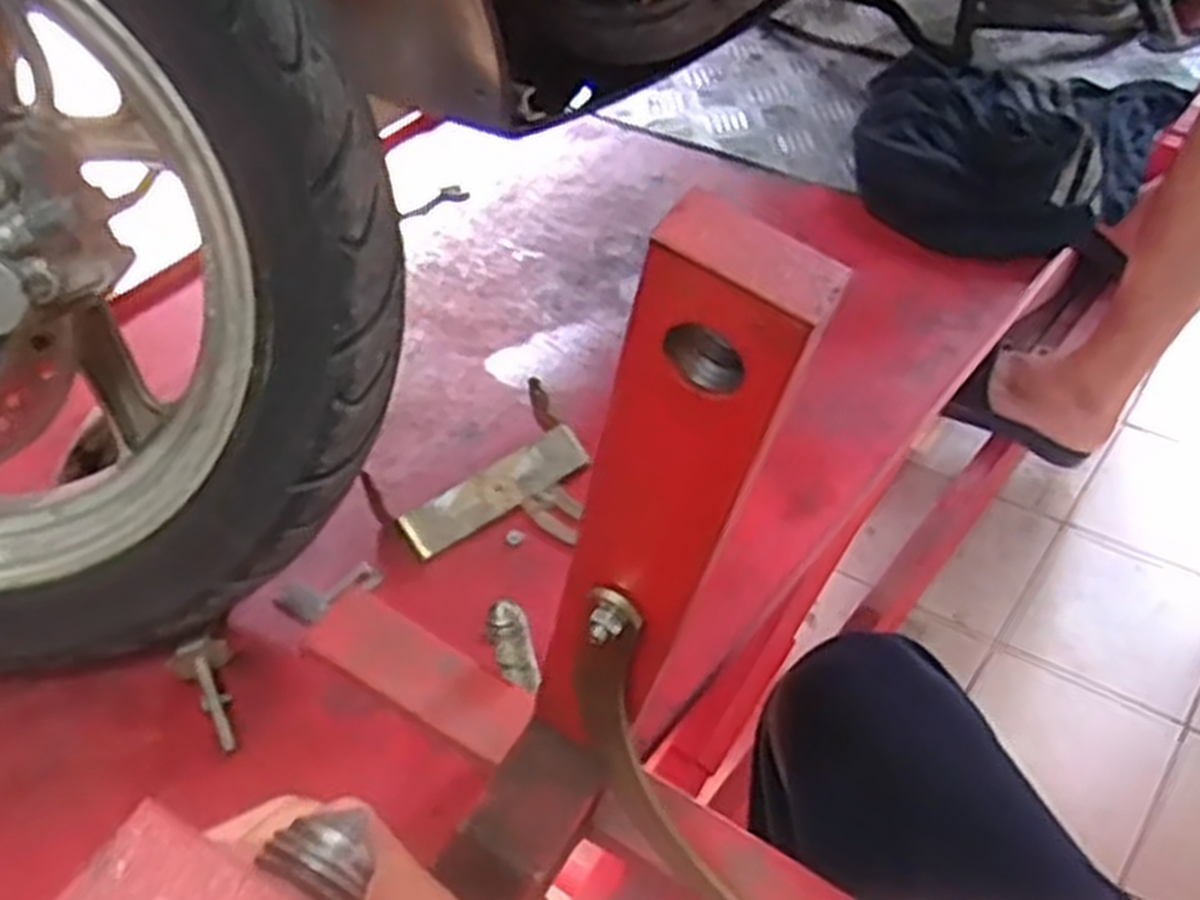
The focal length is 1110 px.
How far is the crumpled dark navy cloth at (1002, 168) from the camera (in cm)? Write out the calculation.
Opposite edges: (852, 143), (1146, 177)
Actual size ≈ 24.1 cm
Size in the image = √((1146 - 852)² + (177 - 143)²) = 296 px
Distance = focal length · actual size / size in the image = 1110 · 24.1 / 296 = 90.4 cm
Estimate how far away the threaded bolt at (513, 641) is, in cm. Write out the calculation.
Opposite edges: (504, 598), (525, 691)
Actual size ≈ 4.5 cm
Size in the image = √((525 - 504)² + (691 - 598)²) = 95 px
Distance = focal length · actual size / size in the image = 1110 · 4.5 / 95 = 52.6 cm
